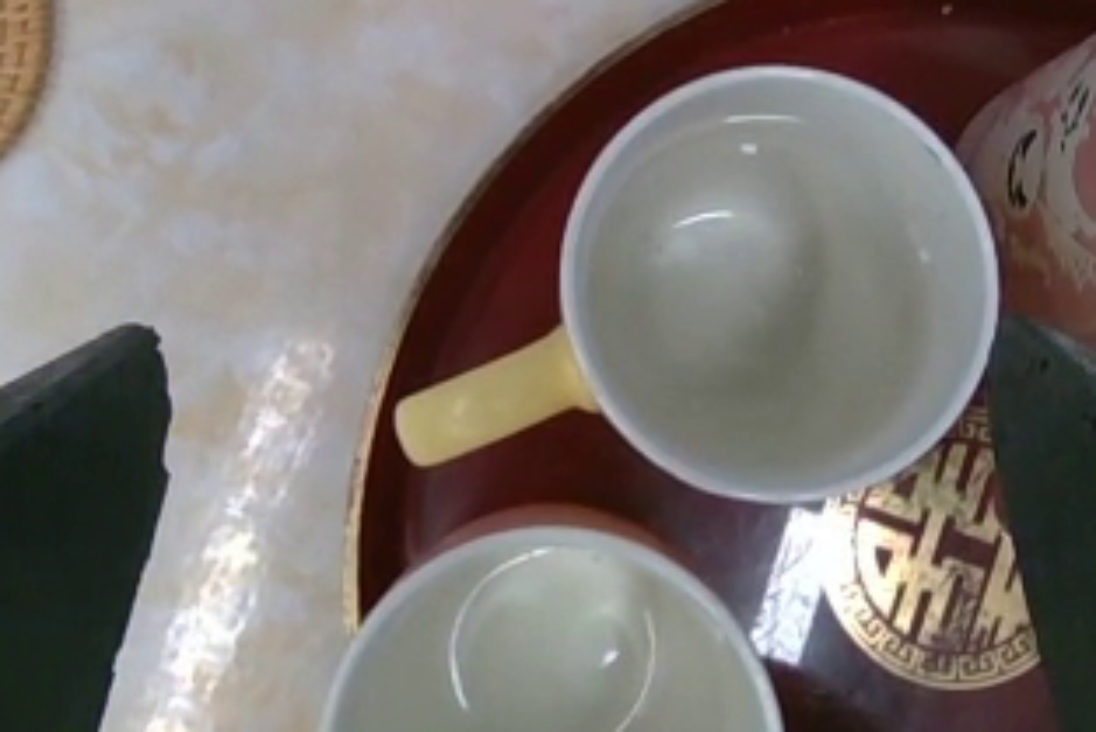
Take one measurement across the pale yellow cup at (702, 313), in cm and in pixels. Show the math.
True span ≈ 7.5 cm
Edges: (684, 482), (728, 75)
Span in the image = √((728 - 684)² + (482 - 75)²) = 409 px
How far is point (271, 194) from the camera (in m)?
0.354
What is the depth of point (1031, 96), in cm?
30.2
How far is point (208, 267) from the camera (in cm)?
35.1
